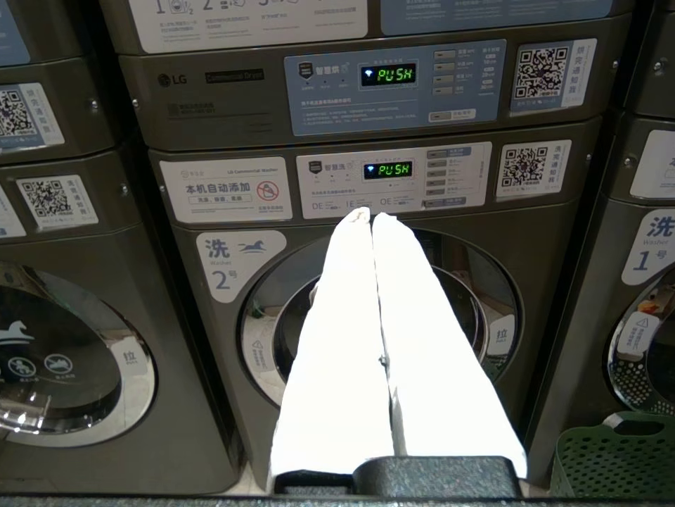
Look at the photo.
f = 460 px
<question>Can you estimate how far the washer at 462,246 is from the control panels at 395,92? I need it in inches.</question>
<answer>Roughly 11.4 inches.</answer>
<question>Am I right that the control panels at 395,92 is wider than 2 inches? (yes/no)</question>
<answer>Yes.</answer>
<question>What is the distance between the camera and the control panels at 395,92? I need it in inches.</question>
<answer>Roughly 24.1 inches.</answer>
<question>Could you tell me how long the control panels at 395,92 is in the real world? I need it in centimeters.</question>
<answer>Roughly 28.2 centimeters.</answer>
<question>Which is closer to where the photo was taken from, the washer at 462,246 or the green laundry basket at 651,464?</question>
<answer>The washer.</answer>
